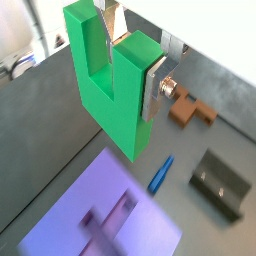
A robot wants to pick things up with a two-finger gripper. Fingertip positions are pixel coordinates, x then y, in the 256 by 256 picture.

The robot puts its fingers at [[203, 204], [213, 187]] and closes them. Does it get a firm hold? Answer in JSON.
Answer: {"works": true}

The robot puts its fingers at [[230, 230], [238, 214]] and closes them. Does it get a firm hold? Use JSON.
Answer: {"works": false, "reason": "off_balance"}

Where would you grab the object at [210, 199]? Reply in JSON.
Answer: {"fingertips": [[218, 220], [230, 200]]}

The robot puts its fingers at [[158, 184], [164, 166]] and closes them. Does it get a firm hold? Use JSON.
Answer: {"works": false, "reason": "too_narrow"}

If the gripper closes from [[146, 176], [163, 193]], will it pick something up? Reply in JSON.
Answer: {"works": true}

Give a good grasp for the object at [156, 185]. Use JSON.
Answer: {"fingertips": [[155, 168], [168, 181]]}

